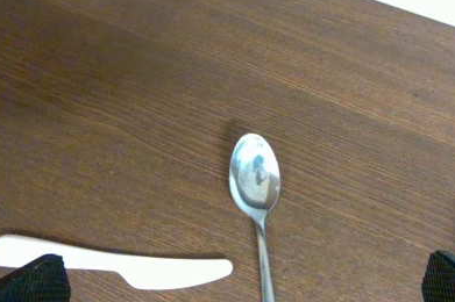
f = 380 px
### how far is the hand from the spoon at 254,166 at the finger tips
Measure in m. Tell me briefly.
Around 0.201 m, I'd say.

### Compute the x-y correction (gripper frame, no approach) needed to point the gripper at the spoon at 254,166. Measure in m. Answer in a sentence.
It's 0.004 m right and 0.076 m down in the gripper's frame.

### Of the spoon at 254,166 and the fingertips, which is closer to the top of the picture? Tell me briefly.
The spoon at 254,166 is nearer the top of the picture than the fingertips.

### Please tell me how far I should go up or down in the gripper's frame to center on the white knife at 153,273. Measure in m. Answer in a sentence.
It's 0.137 m down.

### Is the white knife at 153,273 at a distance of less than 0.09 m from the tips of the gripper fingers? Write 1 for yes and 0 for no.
0

